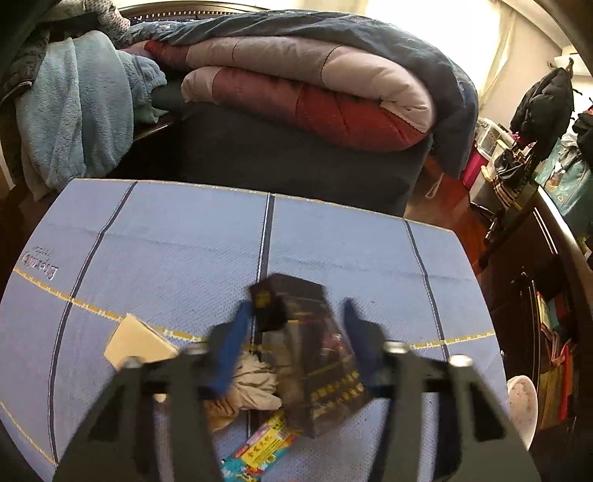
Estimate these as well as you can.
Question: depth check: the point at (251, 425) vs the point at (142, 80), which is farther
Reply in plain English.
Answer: It's the point at (142, 80).

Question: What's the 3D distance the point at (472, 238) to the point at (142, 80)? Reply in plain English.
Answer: 183.0 cm or so.

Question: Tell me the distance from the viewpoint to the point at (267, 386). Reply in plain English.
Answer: Roughly 10.2 cm from the viewpoint.

